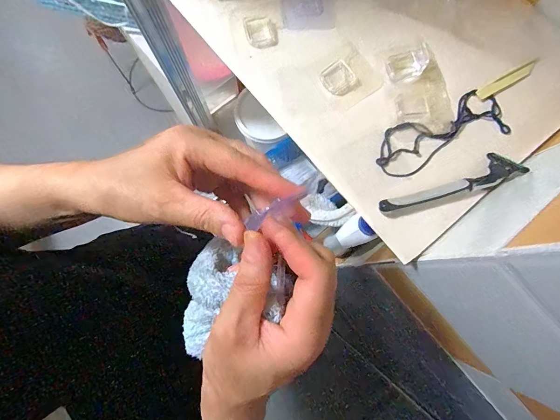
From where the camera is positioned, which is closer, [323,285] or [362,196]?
[323,285]

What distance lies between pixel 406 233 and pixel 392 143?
0.09 metres

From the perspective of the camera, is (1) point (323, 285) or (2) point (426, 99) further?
(2) point (426, 99)

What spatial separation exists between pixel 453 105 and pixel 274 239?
236mm

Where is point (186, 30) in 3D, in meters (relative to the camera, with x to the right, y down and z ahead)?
(-0.175, -0.334, 0.594)

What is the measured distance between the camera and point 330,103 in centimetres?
31.3

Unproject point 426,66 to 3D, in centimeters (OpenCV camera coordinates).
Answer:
(14.3, -14.0, 31.2)

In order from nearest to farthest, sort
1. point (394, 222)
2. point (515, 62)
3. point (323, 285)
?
point (323, 285) → point (394, 222) → point (515, 62)

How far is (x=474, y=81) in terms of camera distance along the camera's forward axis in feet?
1.03

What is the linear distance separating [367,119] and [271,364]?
9.22 inches

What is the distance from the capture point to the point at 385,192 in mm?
294

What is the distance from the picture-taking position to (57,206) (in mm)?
251

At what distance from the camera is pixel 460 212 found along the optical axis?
292 millimetres

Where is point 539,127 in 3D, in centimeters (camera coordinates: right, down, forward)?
(24.8, -7.9, 30.4)

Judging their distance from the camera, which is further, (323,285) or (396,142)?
(396,142)

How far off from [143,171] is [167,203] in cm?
2.8

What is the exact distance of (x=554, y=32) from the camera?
31.7cm

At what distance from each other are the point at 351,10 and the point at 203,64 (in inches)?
15.81

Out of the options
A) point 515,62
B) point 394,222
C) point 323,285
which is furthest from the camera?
point 515,62

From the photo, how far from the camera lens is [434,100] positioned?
1.007 ft

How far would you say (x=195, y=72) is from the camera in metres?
0.66

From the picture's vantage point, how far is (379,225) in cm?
28.7

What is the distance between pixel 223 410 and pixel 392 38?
0.35 metres
